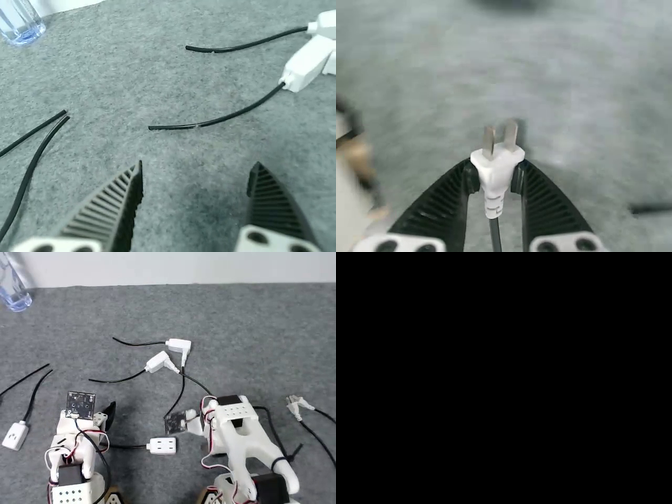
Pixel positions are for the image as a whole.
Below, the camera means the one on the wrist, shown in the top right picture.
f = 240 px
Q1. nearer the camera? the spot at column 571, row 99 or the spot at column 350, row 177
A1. The spot at column 571, row 99

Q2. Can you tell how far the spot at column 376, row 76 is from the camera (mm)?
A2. 110 mm

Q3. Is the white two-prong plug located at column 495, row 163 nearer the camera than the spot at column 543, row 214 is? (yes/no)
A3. No

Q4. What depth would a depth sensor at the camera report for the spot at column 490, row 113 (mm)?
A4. 112 mm

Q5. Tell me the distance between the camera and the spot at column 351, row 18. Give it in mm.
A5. 99 mm

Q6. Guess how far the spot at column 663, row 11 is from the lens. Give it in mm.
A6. 85 mm

